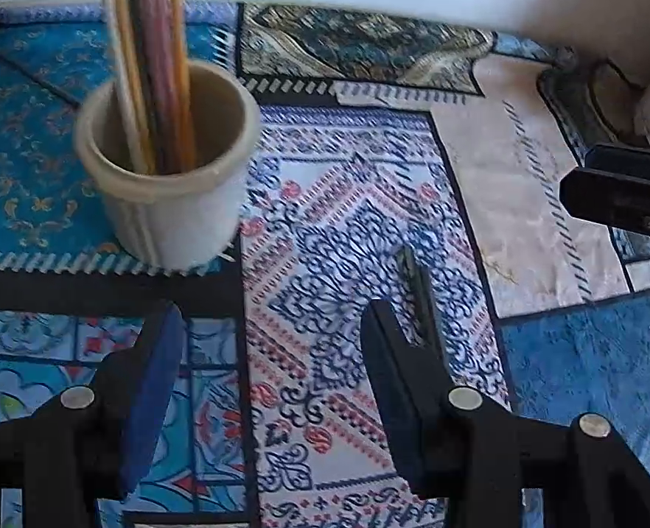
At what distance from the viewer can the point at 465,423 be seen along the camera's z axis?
7.8 cm

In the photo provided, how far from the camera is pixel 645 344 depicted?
0.331m

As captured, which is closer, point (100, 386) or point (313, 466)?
point (100, 386)

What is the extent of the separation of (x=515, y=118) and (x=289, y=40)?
239 mm

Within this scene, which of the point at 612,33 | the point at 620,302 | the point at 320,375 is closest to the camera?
the point at 320,375

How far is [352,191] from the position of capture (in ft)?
1.071

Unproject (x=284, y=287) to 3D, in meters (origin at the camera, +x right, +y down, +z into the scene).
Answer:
(-0.025, 0.015, 0.282)

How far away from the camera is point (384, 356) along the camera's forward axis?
10.4cm

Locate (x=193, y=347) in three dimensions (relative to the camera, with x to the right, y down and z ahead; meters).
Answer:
(-0.075, 0.050, 0.252)

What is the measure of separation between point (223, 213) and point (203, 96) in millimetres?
66

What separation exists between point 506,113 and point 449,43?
95 millimetres

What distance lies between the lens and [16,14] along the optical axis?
281mm

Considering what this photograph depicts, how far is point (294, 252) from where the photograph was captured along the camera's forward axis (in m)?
0.293

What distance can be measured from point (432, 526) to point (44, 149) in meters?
0.368

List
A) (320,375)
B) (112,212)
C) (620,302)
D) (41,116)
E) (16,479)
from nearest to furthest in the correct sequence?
(16,479) < (112,212) < (320,375) < (41,116) < (620,302)

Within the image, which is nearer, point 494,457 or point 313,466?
point 494,457

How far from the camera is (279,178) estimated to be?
317 mm

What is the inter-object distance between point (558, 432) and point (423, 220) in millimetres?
262

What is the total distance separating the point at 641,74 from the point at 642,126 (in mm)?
109

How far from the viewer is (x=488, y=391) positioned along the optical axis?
282 mm

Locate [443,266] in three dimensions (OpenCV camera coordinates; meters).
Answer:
(0.084, 0.004, 0.317)

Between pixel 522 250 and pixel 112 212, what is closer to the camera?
pixel 112 212

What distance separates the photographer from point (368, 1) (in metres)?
0.360
